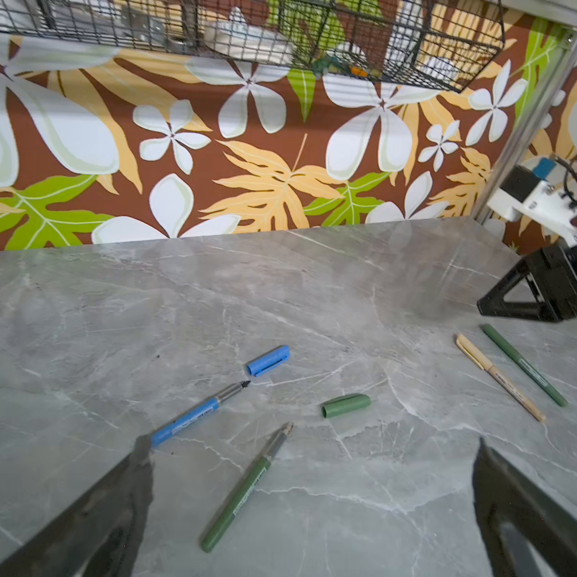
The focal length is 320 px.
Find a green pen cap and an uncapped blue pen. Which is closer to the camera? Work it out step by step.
Green pen cap: at (346, 405), depth ~ 36.7 cm
Uncapped blue pen: at (199, 413), depth ~ 33.0 cm
Comparison: 33.0 < 36.7
Closer to the camera: uncapped blue pen
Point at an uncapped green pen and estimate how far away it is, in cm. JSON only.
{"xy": [246, 487], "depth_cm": 29.2}
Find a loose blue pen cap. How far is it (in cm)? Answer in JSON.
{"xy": [268, 360], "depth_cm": 38.9}
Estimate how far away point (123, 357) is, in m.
0.370
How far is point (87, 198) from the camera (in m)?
0.459
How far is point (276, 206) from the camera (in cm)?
59.0
